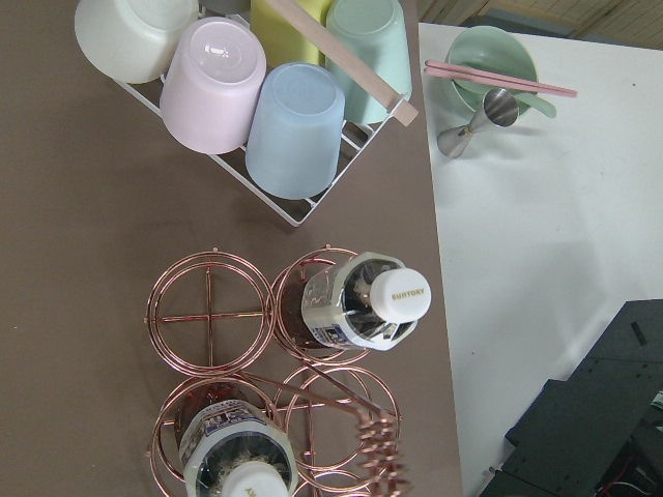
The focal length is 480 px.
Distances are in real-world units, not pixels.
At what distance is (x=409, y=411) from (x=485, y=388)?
0.586ft

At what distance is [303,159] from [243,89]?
0.204ft

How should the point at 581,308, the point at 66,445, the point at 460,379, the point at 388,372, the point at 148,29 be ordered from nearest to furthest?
the point at 148,29 < the point at 66,445 < the point at 388,372 < the point at 460,379 < the point at 581,308

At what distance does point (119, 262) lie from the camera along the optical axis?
0.427m

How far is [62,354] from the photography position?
40.4 centimetres

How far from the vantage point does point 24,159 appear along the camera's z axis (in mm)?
419

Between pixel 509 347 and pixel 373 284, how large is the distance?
1.371 feet

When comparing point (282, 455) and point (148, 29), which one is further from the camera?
point (148, 29)

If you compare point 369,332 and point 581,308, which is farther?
point 581,308

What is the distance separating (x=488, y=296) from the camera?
63.0 centimetres

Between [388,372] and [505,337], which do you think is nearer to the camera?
[388,372]

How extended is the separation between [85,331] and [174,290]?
3.15 inches

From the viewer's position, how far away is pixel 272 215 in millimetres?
470

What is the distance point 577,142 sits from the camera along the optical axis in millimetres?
707

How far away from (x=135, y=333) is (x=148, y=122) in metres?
0.196

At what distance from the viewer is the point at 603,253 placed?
690mm

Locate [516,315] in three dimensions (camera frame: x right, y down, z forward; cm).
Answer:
(24.4, 8.5, 63.8)

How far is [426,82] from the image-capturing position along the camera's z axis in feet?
2.097

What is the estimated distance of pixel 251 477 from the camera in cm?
23.1

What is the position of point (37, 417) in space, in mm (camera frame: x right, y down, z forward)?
(-241, 136, 392)

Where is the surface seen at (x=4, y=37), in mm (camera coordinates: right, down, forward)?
(-295, -192, 430)

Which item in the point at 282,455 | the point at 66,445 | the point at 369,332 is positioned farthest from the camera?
the point at 66,445

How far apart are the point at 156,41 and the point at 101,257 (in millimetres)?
197
